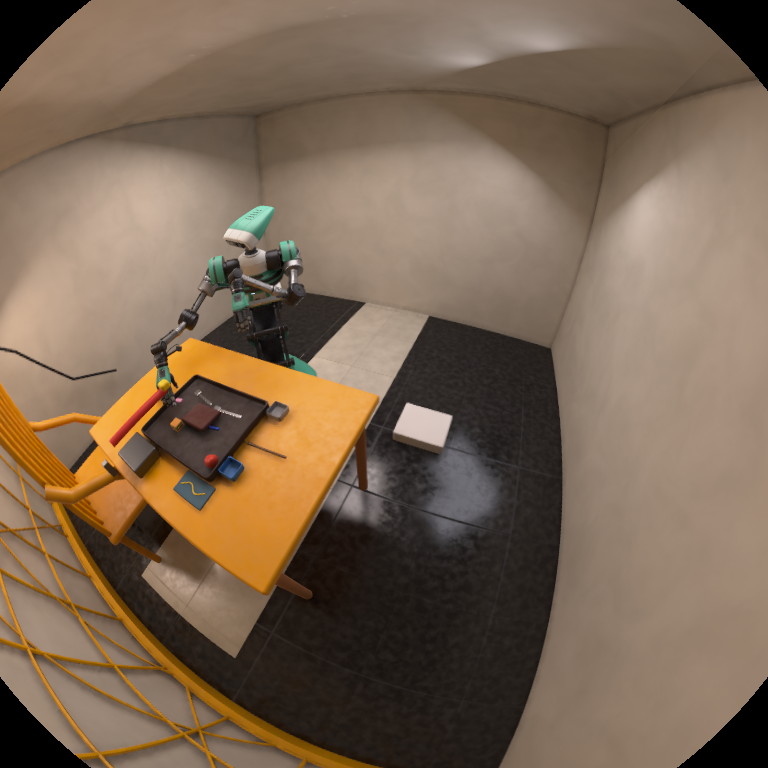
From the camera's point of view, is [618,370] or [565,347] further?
[565,347]

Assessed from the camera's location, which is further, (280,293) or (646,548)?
(280,293)

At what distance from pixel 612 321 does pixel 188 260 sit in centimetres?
370.2

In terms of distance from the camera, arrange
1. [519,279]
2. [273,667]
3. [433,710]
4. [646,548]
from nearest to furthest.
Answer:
1. [646,548]
2. [433,710]
3. [273,667]
4. [519,279]

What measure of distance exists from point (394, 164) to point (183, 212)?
6.984ft

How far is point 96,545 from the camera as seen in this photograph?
107.4 cm

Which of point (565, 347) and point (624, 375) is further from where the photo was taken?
point (565, 347)

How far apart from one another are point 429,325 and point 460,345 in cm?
45.0

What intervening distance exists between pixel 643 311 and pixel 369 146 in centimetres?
270.8

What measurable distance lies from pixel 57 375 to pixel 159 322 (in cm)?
118.4

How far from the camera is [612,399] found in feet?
4.269

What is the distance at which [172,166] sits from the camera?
5.436 feet

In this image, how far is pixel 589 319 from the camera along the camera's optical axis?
6.121ft

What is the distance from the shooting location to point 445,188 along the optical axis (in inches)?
89.02

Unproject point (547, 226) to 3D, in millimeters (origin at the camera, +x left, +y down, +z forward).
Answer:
(-1505, -1450, 2114)

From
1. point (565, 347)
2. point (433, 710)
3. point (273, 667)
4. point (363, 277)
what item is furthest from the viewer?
point (363, 277)

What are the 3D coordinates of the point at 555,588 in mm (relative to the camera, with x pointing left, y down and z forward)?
(-959, 1144, 1145)

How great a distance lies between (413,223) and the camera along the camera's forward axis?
2608 mm

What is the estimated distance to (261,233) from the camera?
4.037 ft

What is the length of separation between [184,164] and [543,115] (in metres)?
3.299

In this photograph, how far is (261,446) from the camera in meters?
0.981

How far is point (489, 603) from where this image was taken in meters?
1.145

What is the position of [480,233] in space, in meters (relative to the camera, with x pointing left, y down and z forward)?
(-0.924, -1.441, 2.428)
